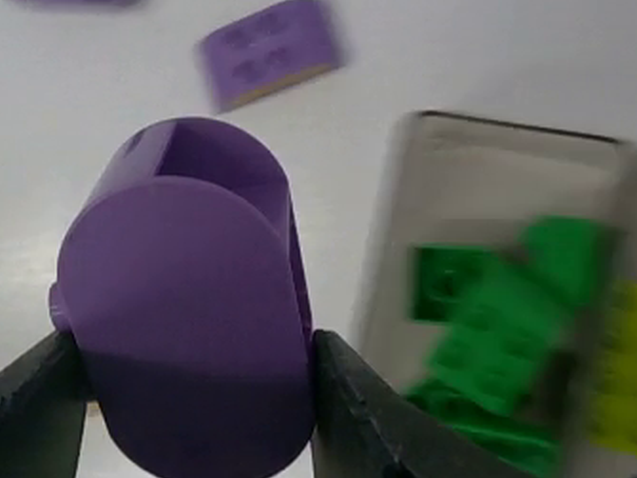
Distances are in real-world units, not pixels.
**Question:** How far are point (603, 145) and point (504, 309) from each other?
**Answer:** About 8.9 cm.

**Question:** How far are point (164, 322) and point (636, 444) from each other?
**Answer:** About 22.3 cm.

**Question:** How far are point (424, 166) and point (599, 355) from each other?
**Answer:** About 10.0 cm.

